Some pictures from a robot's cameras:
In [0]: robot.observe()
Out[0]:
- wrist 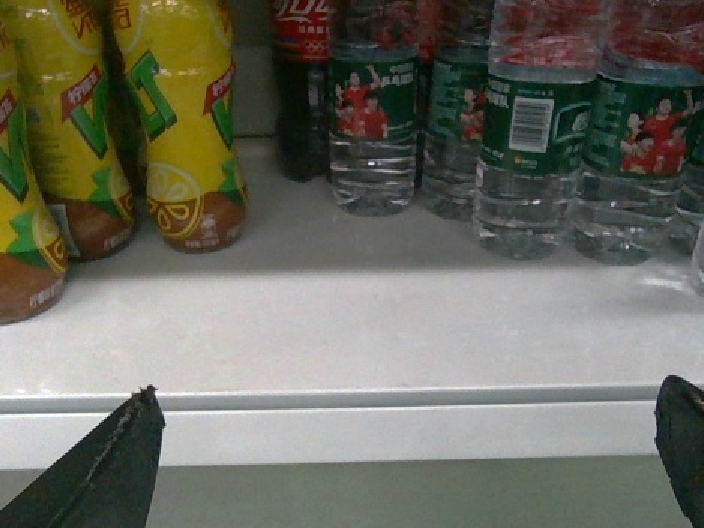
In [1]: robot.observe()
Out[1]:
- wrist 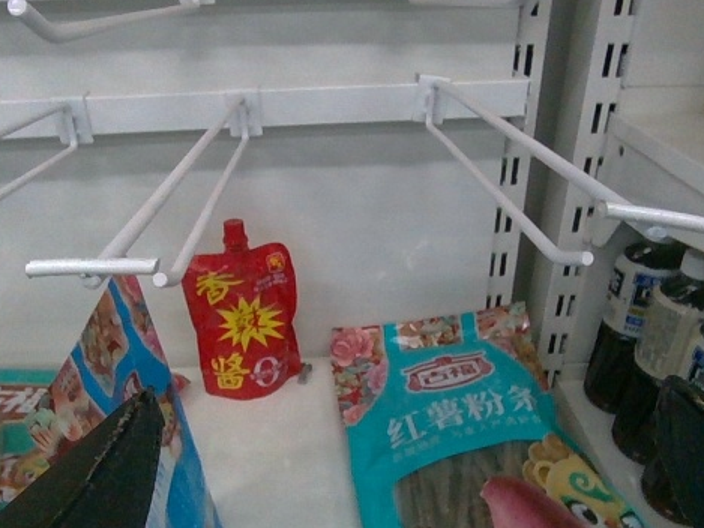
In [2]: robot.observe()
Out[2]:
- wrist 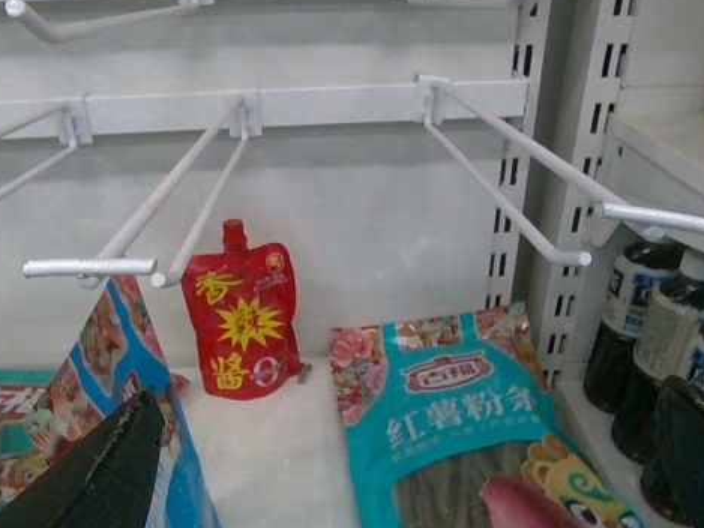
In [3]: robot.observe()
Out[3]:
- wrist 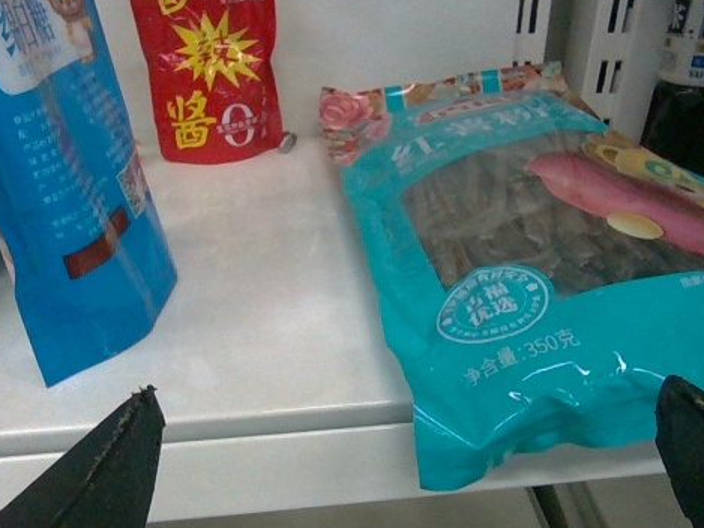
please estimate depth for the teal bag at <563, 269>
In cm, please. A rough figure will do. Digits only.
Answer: 23
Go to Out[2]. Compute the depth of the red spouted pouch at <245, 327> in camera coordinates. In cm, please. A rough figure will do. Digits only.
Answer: 54
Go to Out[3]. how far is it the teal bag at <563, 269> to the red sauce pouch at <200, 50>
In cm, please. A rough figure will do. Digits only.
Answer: 31
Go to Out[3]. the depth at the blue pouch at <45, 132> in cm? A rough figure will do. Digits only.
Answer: 20
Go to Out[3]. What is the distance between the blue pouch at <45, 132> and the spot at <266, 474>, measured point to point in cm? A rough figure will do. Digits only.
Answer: 14
